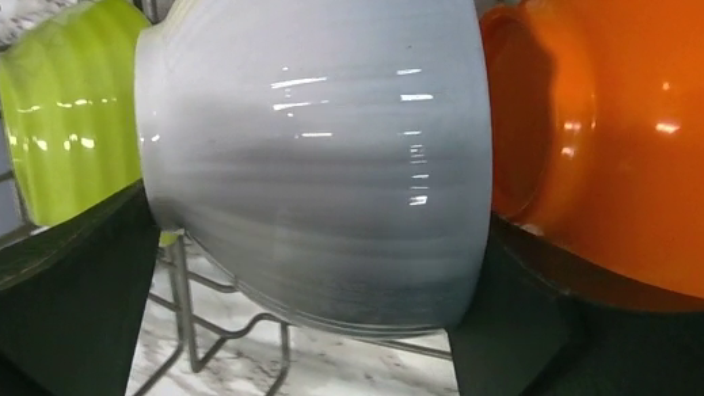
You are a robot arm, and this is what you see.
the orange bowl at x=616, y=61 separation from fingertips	8.5 cm
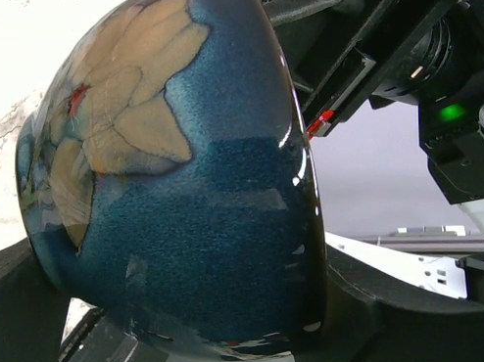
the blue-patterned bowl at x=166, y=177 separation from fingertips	7.6 cm
